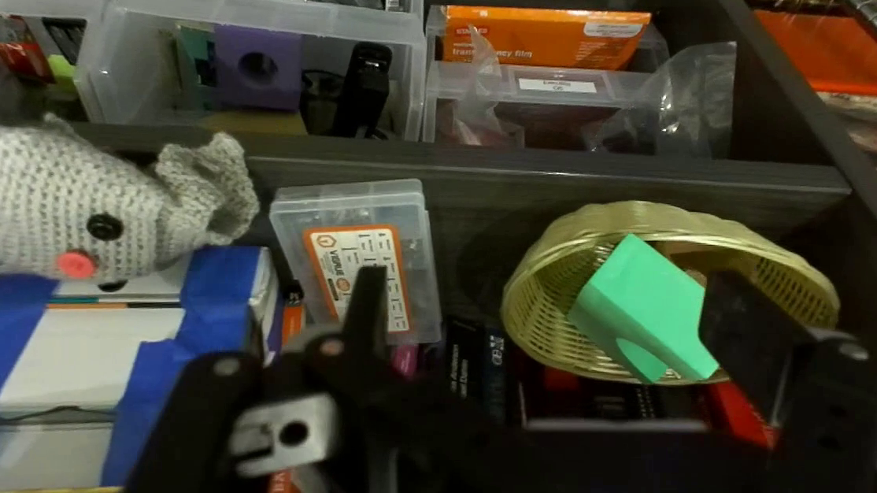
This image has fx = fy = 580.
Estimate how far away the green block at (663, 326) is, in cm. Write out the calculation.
Actual span ≈ 7.6 cm
Edge pixels: (594, 273), (717, 369)
Apparent span = √((717 − 594)² + (369 − 273)²) = 156 px
Distance = focal length × actual span / apparent span = 580 × 7.6 / 156 = 28.3 cm
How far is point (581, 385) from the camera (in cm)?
49.4
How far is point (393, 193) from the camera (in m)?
0.368
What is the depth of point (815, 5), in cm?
74.8
